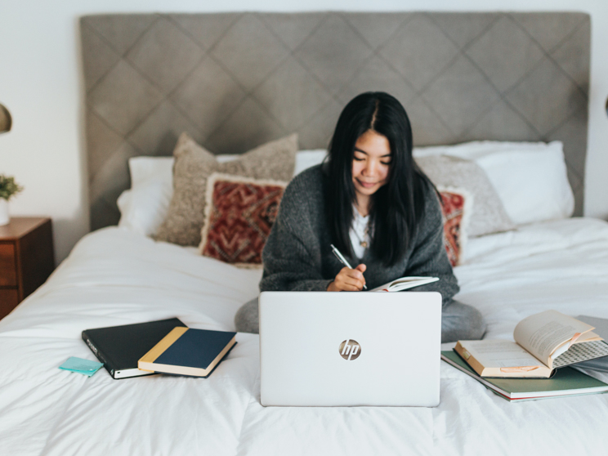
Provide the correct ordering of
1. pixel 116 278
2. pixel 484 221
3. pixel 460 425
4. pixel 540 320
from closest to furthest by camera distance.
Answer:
1. pixel 460 425
2. pixel 540 320
3. pixel 116 278
4. pixel 484 221

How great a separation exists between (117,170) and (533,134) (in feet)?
5.99

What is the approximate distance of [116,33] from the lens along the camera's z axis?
2.68 meters

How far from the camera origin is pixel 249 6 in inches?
106

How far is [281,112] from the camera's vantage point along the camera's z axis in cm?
273

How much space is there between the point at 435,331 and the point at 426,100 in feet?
5.99

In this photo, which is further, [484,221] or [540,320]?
[484,221]

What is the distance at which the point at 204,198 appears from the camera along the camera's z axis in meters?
2.40

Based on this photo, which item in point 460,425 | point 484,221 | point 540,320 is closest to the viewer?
point 460,425

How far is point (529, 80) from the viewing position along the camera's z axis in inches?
105

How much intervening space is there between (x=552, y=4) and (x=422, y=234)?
1.60 metres

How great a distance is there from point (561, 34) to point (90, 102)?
203 centimetres

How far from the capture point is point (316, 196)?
166 centimetres

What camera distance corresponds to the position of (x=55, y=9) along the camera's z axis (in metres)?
2.71

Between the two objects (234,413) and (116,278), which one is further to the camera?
(116,278)

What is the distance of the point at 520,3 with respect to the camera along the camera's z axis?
2.67 m

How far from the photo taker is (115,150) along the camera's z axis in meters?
2.75

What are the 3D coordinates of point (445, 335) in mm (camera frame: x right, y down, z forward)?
(346, 262, 1511)

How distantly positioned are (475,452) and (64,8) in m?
2.52

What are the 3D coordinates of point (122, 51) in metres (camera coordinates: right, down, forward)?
(-0.77, -0.75, 2.69)

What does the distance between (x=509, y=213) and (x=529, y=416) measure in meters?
1.56

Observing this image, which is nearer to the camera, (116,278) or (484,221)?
(116,278)

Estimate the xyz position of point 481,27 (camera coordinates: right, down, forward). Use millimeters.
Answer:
(759, -856, 2646)
